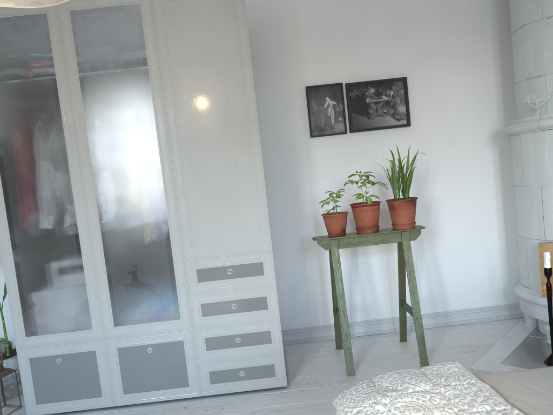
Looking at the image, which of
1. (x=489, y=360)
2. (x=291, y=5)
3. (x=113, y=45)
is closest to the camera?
(x=489, y=360)

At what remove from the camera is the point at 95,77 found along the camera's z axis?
5228 millimetres

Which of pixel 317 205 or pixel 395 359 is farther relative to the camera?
pixel 317 205

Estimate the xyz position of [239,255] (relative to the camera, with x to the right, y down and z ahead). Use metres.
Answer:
(-0.20, 0.21, 2.57)

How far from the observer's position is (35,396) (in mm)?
2611

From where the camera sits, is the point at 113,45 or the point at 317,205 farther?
the point at 113,45

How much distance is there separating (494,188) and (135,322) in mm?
3648

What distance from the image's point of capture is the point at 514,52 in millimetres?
2914

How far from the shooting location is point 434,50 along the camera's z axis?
3.24 metres

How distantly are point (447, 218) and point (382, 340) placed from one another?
960mm

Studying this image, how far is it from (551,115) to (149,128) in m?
3.73

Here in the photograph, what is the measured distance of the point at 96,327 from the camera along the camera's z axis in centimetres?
259

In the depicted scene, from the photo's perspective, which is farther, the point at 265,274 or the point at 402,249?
the point at 402,249

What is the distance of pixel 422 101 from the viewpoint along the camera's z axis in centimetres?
327

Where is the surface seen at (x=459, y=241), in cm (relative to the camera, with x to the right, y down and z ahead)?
(128, 18, 336)

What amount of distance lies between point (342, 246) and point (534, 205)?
3.76 feet

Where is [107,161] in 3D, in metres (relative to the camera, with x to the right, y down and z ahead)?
(-1.78, -0.58, 5.04)

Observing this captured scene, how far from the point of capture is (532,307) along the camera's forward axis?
9.52 ft

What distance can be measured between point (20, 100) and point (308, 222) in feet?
13.2

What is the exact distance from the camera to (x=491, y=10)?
3232 millimetres

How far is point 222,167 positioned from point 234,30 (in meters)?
0.71

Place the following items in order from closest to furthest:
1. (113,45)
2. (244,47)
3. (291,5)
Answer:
(244,47), (291,5), (113,45)

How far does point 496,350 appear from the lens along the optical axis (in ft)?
9.28
